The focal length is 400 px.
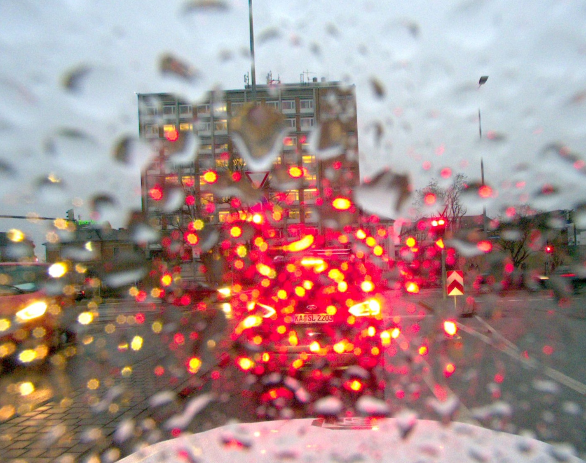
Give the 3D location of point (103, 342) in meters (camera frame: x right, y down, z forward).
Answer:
(-3.91, 2.34, 8.78)

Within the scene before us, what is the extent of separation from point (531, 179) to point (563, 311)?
3927 millimetres

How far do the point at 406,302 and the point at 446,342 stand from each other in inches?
67.7

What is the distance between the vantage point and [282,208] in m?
13.2

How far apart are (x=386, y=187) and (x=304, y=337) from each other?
11.9 meters

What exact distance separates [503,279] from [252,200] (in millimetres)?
8107

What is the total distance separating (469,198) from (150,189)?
79.0 metres

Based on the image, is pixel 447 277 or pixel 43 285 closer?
pixel 43 285

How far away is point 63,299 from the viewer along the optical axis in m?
8.66

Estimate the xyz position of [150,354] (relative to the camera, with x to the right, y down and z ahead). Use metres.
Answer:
(-2.37, 2.08, 6.96)

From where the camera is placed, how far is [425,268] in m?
12.2

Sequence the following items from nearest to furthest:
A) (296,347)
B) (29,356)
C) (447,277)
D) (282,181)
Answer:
(296,347) < (29,356) < (447,277) < (282,181)

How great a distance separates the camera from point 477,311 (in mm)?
11449

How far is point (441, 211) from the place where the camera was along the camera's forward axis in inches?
594

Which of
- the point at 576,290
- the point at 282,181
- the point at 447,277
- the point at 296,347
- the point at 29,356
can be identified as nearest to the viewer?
the point at 296,347

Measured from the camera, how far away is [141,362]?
6.25 m

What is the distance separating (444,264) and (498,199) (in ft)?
8.07

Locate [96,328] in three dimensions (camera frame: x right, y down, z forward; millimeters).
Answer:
(-4071, 2032, 8839)

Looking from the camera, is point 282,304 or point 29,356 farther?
point 29,356

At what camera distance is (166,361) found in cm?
653

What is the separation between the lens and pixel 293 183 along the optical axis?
43.2 ft

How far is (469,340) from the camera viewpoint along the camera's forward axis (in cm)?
1134
